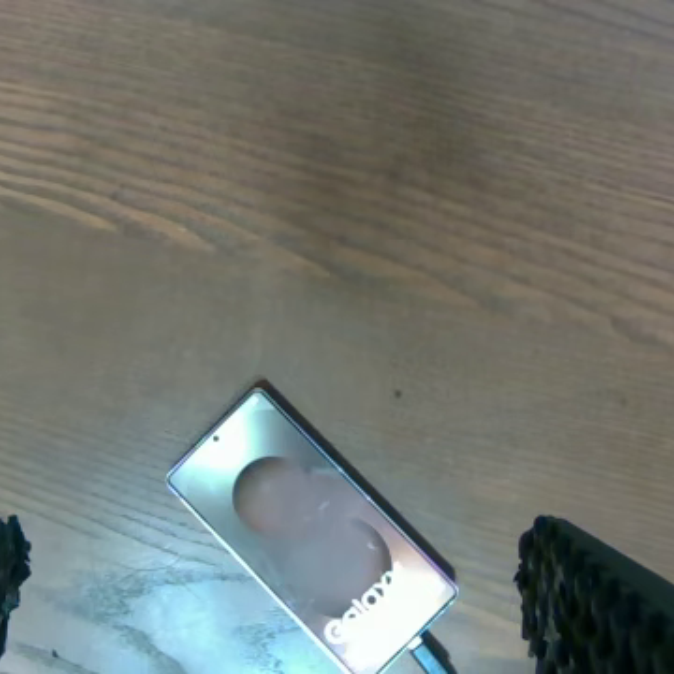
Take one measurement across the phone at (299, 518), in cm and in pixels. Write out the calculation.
Physical size ≈ 16.2 cm
Edges: (212, 429), (415, 637)
Apparent size = √((415 - 212)² + (637 - 429)²) = 291 px
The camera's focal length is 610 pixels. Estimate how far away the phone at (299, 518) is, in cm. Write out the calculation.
Distance = focal length · physical size / apparent size = 610 · 16.2 / 291 = 34.0 cm
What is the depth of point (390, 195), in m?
0.370
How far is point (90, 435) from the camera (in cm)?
36.0
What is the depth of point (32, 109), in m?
0.381
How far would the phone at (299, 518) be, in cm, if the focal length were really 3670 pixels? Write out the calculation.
Distance = focal length · physical size / apparent size = 3670 · 16.2 / 291 = 204.3 cm
